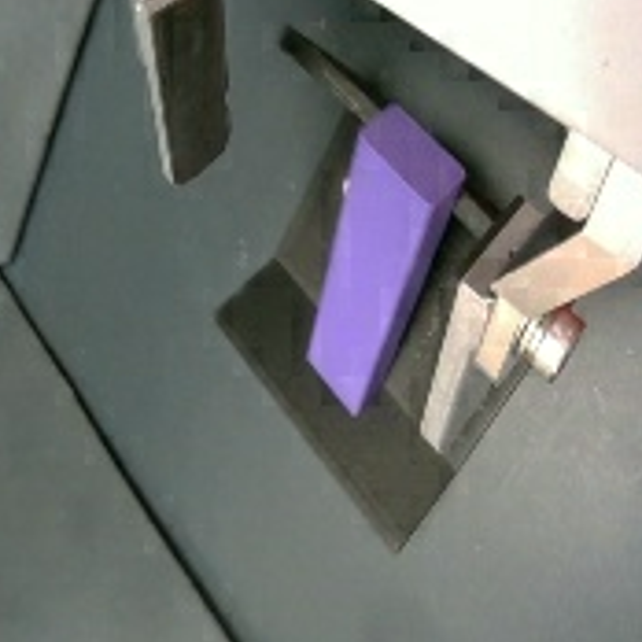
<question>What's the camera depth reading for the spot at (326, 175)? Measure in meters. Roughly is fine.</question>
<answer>0.28m.</answer>
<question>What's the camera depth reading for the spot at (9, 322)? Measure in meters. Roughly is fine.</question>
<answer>0.39m.</answer>
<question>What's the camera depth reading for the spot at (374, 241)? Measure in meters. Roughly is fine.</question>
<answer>0.21m.</answer>
